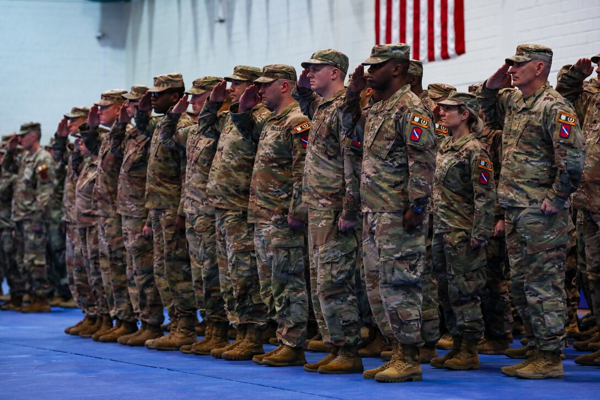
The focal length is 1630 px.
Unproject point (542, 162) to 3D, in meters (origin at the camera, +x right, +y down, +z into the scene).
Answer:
(1.32, -0.20, 8.89)

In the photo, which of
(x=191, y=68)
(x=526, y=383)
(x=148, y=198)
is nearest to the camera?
(x=526, y=383)

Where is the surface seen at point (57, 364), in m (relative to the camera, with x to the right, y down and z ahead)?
(-1.55, 1.05, 10.40)

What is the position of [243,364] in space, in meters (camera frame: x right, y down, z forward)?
(-0.35, 1.02, 10.11)

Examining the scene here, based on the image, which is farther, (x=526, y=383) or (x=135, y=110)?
(x=135, y=110)

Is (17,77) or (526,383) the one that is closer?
(526,383)

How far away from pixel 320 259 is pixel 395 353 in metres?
0.78

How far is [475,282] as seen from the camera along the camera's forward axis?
9706mm

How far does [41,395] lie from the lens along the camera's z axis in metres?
8.12

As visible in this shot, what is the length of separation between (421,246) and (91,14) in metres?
21.0

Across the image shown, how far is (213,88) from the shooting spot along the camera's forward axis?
11.6 meters

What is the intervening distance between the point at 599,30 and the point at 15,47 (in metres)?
15.1

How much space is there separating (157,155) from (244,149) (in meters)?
1.51

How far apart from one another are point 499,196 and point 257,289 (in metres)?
2.11

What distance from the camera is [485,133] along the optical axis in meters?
11.2

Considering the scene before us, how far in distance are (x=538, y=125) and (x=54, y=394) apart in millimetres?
2976

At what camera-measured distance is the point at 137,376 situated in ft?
30.4

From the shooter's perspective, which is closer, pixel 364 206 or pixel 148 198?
pixel 364 206

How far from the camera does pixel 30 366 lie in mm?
10297

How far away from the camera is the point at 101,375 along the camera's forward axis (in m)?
9.42

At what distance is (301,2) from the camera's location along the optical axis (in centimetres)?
2218

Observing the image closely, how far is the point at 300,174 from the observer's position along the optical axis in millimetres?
9787

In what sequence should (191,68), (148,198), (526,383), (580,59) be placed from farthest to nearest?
(191,68) → (148,198) → (580,59) → (526,383)
